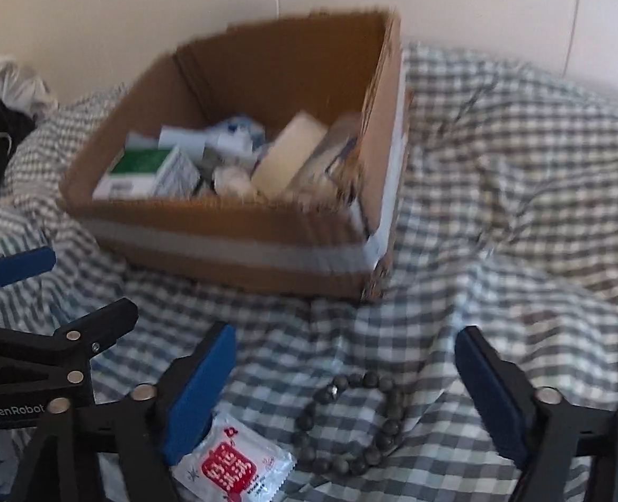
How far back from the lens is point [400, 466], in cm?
15.6cm
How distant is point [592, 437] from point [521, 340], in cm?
17.3cm
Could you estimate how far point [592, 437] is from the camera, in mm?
45mm
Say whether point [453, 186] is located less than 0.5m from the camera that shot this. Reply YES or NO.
YES
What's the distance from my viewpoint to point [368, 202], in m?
0.153m
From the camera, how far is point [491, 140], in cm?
27.6cm
